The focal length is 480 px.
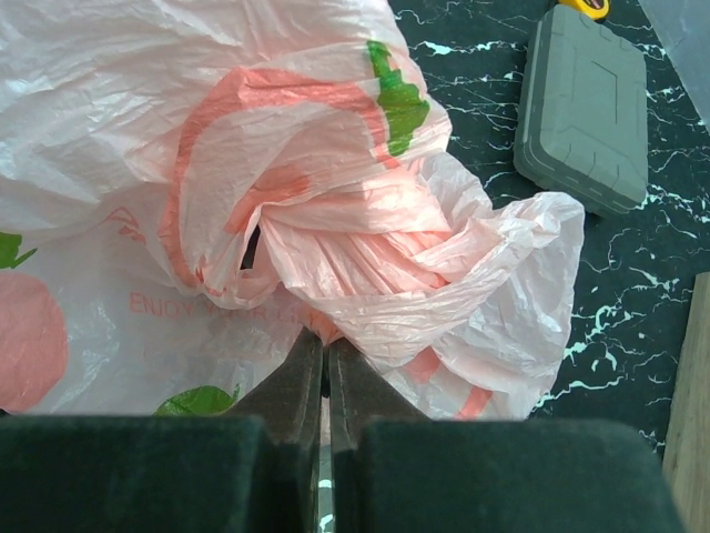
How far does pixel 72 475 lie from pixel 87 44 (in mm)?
88

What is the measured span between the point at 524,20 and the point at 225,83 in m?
0.538

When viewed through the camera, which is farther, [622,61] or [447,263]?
[622,61]

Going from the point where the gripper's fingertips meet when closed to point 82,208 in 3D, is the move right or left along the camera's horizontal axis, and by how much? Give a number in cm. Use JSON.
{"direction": "left", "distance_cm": 5.0}

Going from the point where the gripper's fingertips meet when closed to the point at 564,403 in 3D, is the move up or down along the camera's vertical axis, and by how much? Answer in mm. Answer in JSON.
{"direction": "down", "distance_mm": 86}

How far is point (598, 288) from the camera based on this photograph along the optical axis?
1.435ft

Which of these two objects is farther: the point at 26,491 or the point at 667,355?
the point at 667,355

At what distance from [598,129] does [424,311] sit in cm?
40.2

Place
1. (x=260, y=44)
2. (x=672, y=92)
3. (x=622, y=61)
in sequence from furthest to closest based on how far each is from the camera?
(x=672, y=92), (x=622, y=61), (x=260, y=44)

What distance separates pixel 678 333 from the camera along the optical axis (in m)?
0.457

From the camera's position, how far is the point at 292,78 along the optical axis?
0.091 meters

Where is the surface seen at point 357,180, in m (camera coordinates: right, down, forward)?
(0.000, -0.018, 0.100)

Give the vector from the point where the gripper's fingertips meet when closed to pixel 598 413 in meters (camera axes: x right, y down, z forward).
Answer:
(0.203, 0.097, 0.241)

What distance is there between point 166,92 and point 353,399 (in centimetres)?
7.0

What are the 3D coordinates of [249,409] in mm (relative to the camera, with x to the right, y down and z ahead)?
(-18, 25, 82)

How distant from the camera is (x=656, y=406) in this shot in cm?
41.6

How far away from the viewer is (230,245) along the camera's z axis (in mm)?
106

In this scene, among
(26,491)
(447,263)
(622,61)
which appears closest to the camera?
(26,491)

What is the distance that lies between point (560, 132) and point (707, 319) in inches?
8.93

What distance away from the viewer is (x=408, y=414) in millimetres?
80

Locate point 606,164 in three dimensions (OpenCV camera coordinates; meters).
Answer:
(0.216, -0.087, 0.423)

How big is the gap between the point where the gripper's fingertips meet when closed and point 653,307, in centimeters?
42.0

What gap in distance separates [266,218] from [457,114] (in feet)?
1.243

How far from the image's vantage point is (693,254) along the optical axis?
506 mm

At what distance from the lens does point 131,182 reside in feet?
0.325

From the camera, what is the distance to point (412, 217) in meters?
0.111

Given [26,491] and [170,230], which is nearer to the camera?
[26,491]
